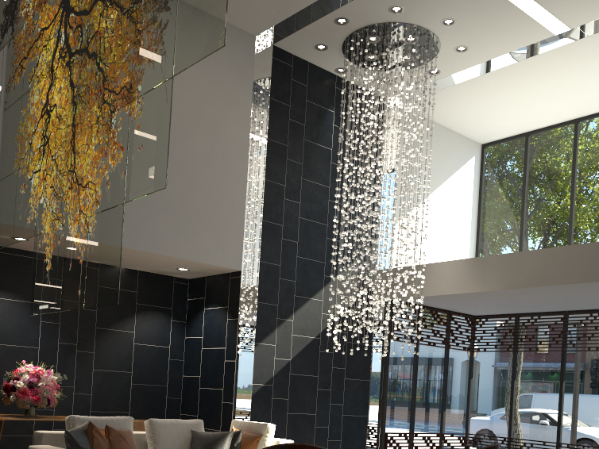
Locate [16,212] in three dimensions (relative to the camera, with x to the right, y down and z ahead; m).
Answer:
(-2.14, -0.08, 5.27)

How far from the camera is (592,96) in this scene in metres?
11.2

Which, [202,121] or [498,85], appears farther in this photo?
[498,85]

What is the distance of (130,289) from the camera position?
947cm

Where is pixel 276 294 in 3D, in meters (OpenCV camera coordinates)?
(-0.32, 0.96, 9.52)

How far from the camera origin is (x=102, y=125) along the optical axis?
4.29 m

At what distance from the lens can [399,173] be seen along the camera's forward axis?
38.1 ft

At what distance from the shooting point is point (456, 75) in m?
10.7

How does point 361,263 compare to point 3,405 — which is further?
point 361,263

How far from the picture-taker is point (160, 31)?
12.8ft

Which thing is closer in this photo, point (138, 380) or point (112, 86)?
point (112, 86)

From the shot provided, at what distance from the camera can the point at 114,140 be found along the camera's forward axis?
4.13m

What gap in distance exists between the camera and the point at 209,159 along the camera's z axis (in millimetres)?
9112

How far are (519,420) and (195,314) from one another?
229 inches

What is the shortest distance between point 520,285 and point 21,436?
6.80m

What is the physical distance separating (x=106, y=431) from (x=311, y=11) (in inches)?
227

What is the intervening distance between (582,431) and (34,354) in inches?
325

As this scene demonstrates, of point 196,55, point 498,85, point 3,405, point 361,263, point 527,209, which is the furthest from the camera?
point 527,209

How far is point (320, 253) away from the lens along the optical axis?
10197 mm

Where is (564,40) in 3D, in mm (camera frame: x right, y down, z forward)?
(3381, -2264, 9688)

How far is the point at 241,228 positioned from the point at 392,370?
3589 mm

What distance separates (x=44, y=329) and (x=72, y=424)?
97.4 inches

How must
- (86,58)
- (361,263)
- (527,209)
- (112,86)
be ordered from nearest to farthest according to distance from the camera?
(112,86) → (86,58) → (361,263) → (527,209)
